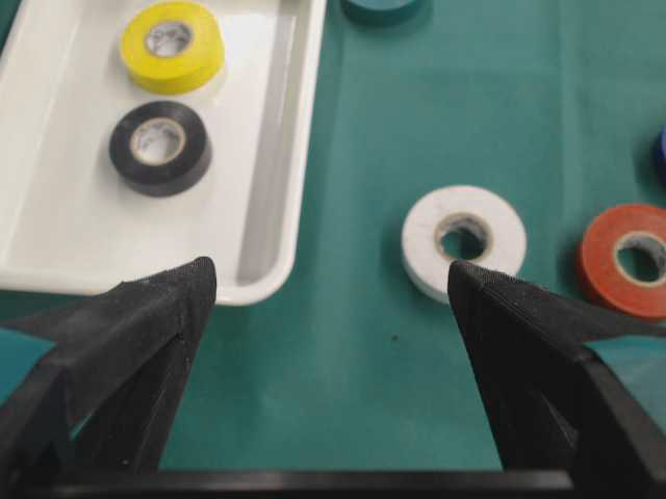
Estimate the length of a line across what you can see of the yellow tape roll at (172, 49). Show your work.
Physical size ≈ 7.3 cm
Edge pixels: (125, 63), (218, 32)
Size in pixels = sqrt((218 - 125)^2 + (63 - 32)^2) = 98 px
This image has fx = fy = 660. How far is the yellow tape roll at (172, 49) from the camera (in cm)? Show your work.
Distance from the camera = focal length * physical size / size in pixels = 660 * 7.3 / 98 = 49.2 cm
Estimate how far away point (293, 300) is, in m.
0.429
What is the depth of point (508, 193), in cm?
45.3
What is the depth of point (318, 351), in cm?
41.6
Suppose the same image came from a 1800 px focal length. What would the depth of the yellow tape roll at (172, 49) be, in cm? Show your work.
Distance from the camera = focal length * physical size / size in pixels = 1800 * 7.3 / 98 = 134.1 cm
